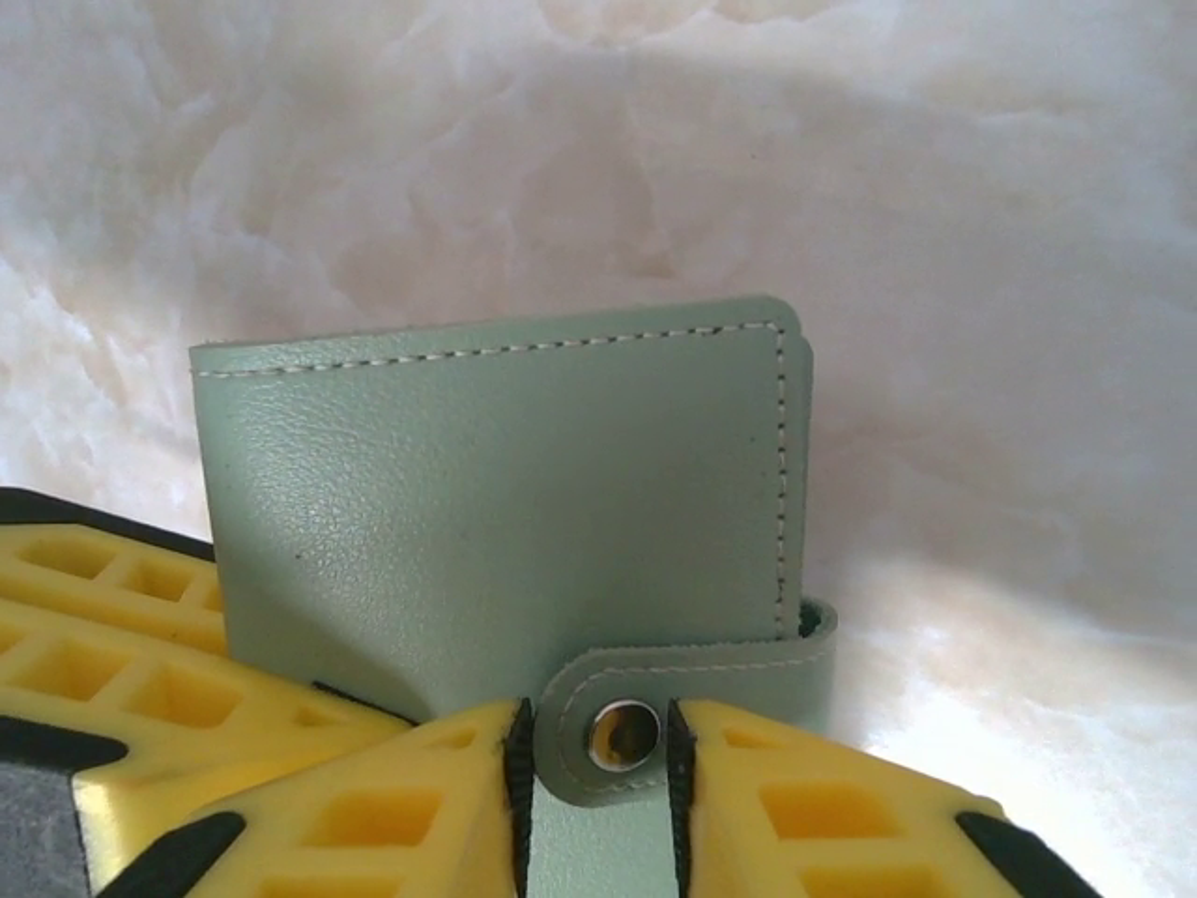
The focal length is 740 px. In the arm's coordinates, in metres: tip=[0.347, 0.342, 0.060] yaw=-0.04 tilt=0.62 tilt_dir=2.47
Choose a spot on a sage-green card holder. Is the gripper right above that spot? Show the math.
Sage-green card holder: at (547, 509)
Going straight down, the gripper lands at: (603, 735)
Error right in the image ≈ -0.005 m
Error up in the image ≈ 0.029 m
Image right, in the arm's axes = (cos(yaw), sin(yaw)) = (cos(-0.04), sin(-0.04)) = (0.999, -0.040)
Image up, in the arm's axes = (-sin(yaw), cos(yaw)) = (0.040, 0.999)
Move = error right × image right + error up × image up = -0.005 × (0.999, -0.040) + 0.029 × (0.040, 0.999) = (-0.004, 0.029) m
New position = tip + move = (0.347, 0.342) + (-0.004, 0.029) = (0.343, 0.371) m
Length of the move = √((-0.004)² + 0.029²) = 0.029 m
Lined up (within 0.02 m)? 0.029 ≥ 0.02, so no
